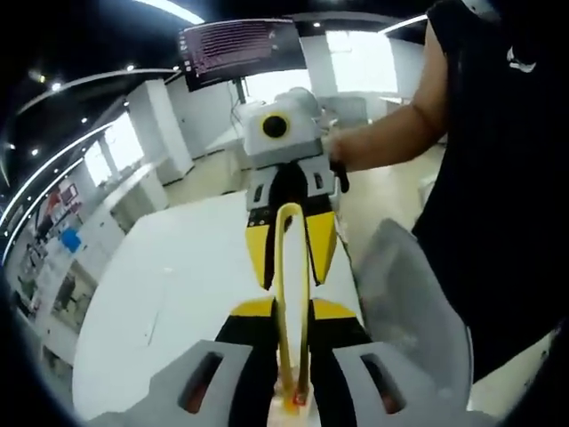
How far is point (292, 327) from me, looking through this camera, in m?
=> 0.36 meters.
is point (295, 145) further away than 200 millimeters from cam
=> No.
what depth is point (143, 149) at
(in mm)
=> 3191 millimeters.
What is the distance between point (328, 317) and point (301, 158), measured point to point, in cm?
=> 15 centimeters.
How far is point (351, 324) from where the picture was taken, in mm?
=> 74 millimeters.
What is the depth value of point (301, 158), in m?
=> 0.18 meters.
